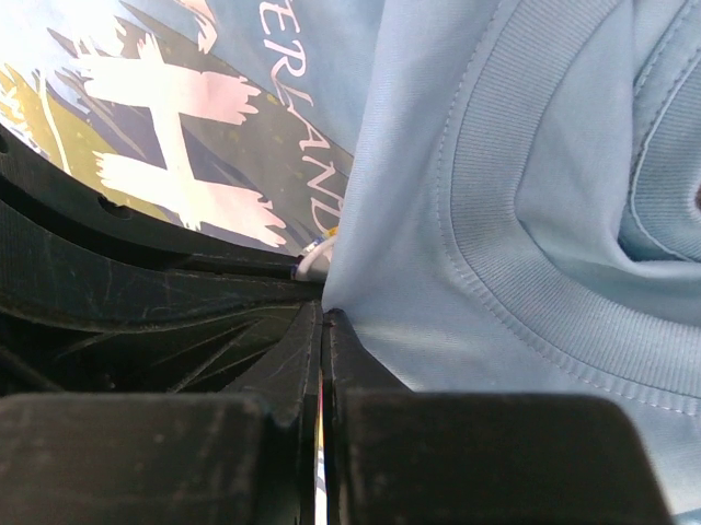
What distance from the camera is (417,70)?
4.58 inches

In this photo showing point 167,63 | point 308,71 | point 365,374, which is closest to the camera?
point 365,374

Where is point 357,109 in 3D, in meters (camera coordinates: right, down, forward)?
(0.002, -0.052, 0.161)

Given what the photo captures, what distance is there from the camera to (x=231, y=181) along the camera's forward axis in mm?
201

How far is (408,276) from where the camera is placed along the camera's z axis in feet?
0.469

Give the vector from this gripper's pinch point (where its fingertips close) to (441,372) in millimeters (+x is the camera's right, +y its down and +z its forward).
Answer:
(38, 17, 1)

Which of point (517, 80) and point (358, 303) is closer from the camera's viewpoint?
point (517, 80)

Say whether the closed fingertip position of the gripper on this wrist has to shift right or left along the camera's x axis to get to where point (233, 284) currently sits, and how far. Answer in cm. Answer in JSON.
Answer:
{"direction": "left", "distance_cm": 2.4}

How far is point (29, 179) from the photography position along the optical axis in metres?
0.095

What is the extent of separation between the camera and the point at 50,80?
23.9 centimetres

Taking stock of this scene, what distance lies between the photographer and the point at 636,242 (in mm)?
120

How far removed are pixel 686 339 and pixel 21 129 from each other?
328 millimetres

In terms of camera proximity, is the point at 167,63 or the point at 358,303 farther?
the point at 167,63

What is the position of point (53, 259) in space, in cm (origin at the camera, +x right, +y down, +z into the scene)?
(-5.7, -0.1, 8.7)

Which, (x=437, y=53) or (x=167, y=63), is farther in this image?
(x=167, y=63)

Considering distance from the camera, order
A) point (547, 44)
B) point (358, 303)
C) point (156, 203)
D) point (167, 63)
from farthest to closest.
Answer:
point (156, 203) → point (167, 63) → point (358, 303) → point (547, 44)

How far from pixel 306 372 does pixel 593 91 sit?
0.091m

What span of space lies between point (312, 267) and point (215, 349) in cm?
3.9

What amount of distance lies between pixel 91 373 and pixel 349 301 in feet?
0.234

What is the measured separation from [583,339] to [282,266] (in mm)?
89

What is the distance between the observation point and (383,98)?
0.120m

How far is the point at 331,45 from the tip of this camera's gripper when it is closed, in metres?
0.090

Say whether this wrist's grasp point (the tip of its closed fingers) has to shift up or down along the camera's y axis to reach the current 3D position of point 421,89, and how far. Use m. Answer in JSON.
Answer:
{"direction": "up", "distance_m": 0.060}

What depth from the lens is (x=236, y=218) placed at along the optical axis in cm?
20.7

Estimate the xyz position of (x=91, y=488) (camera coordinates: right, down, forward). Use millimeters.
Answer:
(-17, 15, 30)

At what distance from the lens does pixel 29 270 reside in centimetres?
7.9
